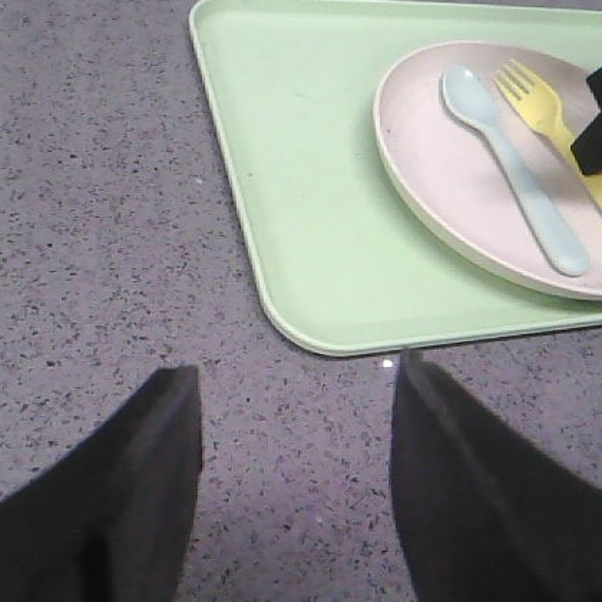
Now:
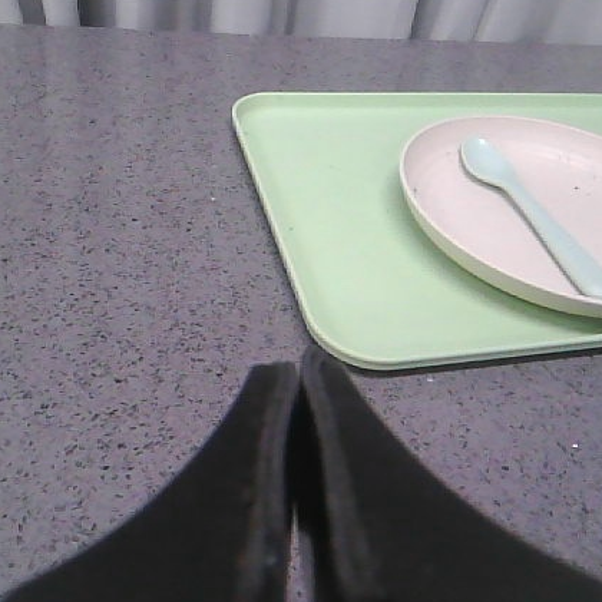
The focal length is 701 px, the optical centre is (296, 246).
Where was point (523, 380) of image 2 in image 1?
[483, 363]
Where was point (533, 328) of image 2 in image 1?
[498, 304]
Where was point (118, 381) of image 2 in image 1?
[50, 364]
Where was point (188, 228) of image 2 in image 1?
[134, 169]
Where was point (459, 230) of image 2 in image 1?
[432, 181]
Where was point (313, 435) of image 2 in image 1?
on the gripper
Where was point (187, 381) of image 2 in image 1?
[127, 365]
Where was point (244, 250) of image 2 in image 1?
[197, 199]
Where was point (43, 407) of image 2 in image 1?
out of view
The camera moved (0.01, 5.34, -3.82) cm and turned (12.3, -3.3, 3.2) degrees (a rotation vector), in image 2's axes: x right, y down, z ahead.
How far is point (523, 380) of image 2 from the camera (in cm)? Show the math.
Match in image 1: (483, 363)
Lens distortion: small
With the camera's turn undone = (483, 363) rotated by (-12.3, 3.3, -3.2) degrees = (551, 517)
Parallax in y = 517 - 380 = 137 px
Pixels from centre = 517 - 246 = 271 px
Depth = (focal length × move down - pixels from centre × move ahead) / parallax = (701 × 5.34 - 271 × (-3.82)) / 137 = (3743.34 - (-1035.22)) / 137 = 4778.56 / 137 = 34.9 cm
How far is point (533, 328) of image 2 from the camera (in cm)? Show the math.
Match in image 1: (498, 304)
Lens distortion: small
With the camera's turn undone = (498, 304) rotated by (-12.3, 3.3, -3.2) degrees = (559, 450)
Parallax in y = 450 - 328 = 122 px
Pixels from centre = 450 - 246 = 204 px
Depth = (focal length × move down - pixels from centre × move ahead) / parallax = (701 × 5.34 - 204 × (-3.82)) / 122 = (3743.34 - (-779.28)) / 122 = 4522.62 / 122 = 37.1 cm
